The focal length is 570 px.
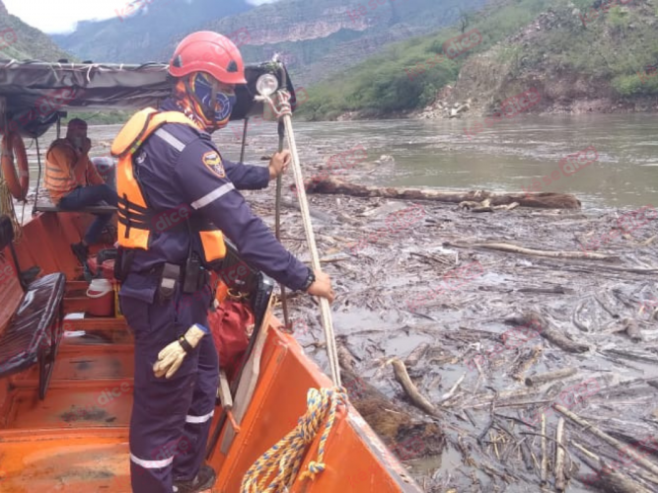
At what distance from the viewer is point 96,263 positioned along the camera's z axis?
4.92m

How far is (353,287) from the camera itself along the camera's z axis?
700 centimetres

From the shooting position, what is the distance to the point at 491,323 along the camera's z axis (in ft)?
18.9

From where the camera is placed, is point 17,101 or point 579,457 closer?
point 579,457

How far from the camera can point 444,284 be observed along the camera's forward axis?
22.8ft

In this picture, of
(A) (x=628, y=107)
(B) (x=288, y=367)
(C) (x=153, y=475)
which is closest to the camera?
(C) (x=153, y=475)

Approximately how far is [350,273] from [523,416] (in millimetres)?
3691

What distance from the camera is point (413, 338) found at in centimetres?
552

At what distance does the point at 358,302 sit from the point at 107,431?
3.82 m

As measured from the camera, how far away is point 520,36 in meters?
50.1

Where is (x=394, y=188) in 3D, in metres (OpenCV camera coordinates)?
(1.42, -1.26, 12.49)

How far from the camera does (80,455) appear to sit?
2.87 m

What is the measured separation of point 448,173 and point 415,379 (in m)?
12.8

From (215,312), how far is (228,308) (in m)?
0.21

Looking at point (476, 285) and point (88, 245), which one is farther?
point (476, 285)

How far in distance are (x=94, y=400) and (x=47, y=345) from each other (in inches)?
18.4

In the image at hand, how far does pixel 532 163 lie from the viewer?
57.1 ft

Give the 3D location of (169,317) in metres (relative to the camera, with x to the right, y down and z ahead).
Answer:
(-0.64, 0.29, 2.26)

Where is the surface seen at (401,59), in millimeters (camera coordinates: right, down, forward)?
(8453, -21980, 67092)

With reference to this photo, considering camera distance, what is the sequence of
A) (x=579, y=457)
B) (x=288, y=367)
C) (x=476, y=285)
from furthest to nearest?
(x=476, y=285), (x=579, y=457), (x=288, y=367)

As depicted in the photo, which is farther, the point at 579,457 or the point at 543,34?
the point at 543,34

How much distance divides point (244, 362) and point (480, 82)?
48.4 m

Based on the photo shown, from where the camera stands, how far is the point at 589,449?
364cm
